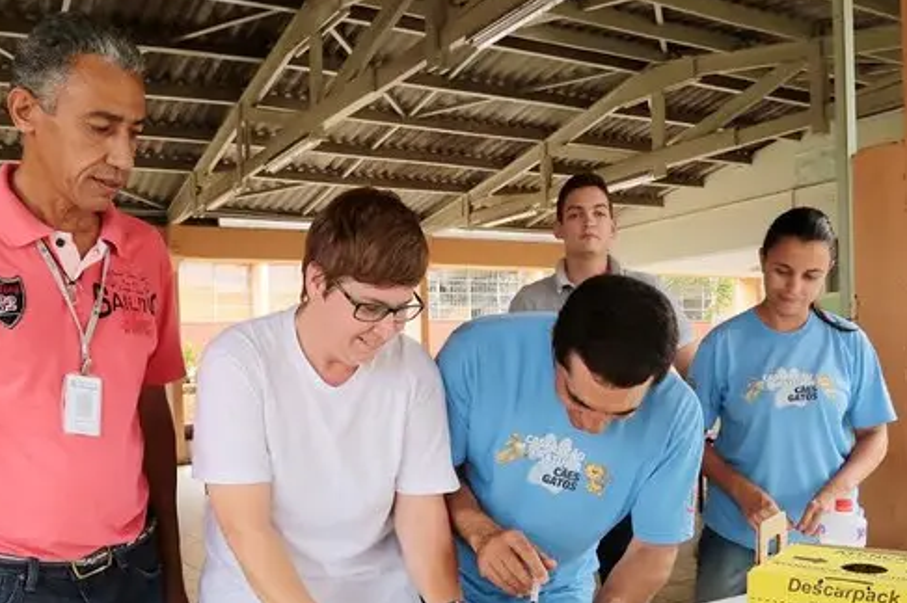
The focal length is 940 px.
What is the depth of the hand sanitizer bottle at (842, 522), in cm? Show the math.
Opposite edges: (818, 526), (867, 526)
True size ≈ 11.3 cm
Apparent size = 867 − 818 = 49 px
Distance = focal length × true size / apparent size = 940 × 11.3 / 49 = 216.8 cm
